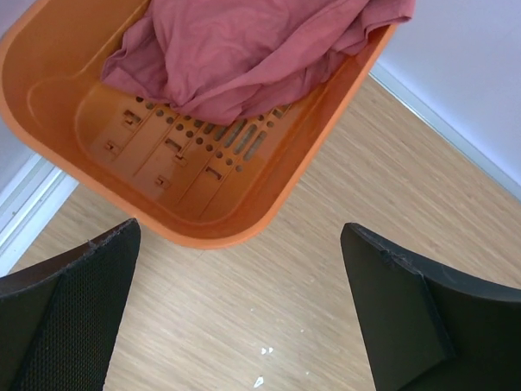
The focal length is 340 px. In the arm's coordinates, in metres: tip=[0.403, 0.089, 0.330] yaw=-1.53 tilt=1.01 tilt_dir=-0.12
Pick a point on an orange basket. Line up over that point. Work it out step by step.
Orange basket: at (207, 184)
Going straight down, the gripper lands at: (190, 225)
Error right in the picture ≈ 0.021 m
Error up in the picture ≈ 0.054 m
Picture right, in the arm's axes = (cos(yaw), sin(yaw)) = (cos(-1.53), sin(-1.53)) = (0.041, -0.999)
Picture up, in the arm's axes = (-sin(yaw), cos(yaw)) = (0.999, 0.041)
Move = error right × picture right + error up × picture up = 0.021 × (0.041, -0.999) + 0.054 × (0.999, 0.041) = (0.055, -0.019) m
Goal = tip + move = (0.403, 0.089) + (0.055, -0.019) = (0.458, 0.070) m
Length of the move = √(0.055² + (-0.019)²) = 0.058 m
Lined up before the move (within 0.02 m)? 0.058 ≥ 0.02, so no
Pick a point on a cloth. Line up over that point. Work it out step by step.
Cloth: at (226, 49)
Going straight down, the gripper lands at: (190, 225)
Error right in the picture ≈ 0.036 m
Error up in the picture ≈ 0.213 m
Picture right, in the arm's axes = (cos(yaw), sin(yaw)) = (cos(-1.53), sin(-1.53)) = (0.041, -0.999)
Picture up, in the arm's axes = (-sin(yaw), cos(yaw)) = (0.999, 0.041)
Move = error right × picture right + error up × picture up = 0.036 × (0.041, -0.999) + 0.213 × (0.999, 0.041) = (0.214, -0.027) m
Goal = tip + move = (0.403, 0.089) + (0.214, -0.027) = (0.617, 0.062) m
Length of the move = √(0.214² + (-0.027)²) = 0.216 m
Lined up before the move (within 0.02 m)? 0.216 ≥ 0.02, so no
